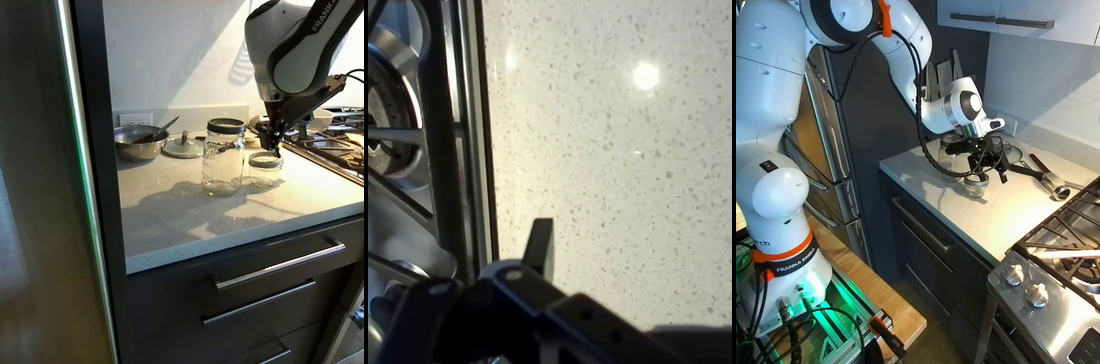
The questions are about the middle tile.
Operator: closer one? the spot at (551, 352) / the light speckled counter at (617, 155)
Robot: The closer one is the spot at (551, 352).
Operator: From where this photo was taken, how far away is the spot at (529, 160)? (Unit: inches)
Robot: Roughly 11.7 inches from the viewpoint.
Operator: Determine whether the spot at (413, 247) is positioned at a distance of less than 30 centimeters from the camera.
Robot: No.
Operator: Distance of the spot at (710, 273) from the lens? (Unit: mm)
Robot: 247 millimeters from the camera.
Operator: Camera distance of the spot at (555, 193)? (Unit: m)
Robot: I'd estimate 0.294 meters.
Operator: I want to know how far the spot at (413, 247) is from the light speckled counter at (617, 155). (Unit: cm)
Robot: 30.1 centimeters or so.
